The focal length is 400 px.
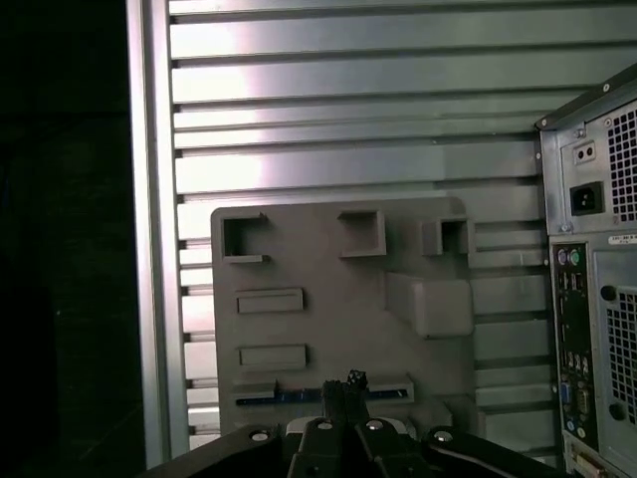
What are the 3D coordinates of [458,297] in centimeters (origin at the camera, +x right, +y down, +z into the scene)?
(7.0, 2.7, 19.6)

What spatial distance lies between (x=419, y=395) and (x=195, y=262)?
223 millimetres

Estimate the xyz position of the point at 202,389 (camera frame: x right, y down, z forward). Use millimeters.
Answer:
(-99, 125, 335)

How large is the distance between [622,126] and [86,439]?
140.5 cm

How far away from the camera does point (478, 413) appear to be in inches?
11.85

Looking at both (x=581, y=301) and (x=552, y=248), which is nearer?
(x=581, y=301)

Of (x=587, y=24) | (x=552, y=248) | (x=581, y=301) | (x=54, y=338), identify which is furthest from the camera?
(x=54, y=338)

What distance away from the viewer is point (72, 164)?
1159mm

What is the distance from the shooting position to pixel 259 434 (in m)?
0.11

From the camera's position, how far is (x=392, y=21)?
349 mm

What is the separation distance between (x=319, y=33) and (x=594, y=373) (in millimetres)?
353

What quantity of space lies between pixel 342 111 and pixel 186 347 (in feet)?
0.81

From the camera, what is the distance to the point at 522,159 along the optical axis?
0.35m

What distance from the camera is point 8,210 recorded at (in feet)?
3.79

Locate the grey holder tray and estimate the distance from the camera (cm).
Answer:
(328,270), 33.4 cm

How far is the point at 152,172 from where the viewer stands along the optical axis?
341mm

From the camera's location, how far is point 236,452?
9.7cm

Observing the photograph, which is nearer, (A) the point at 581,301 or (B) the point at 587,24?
(A) the point at 581,301
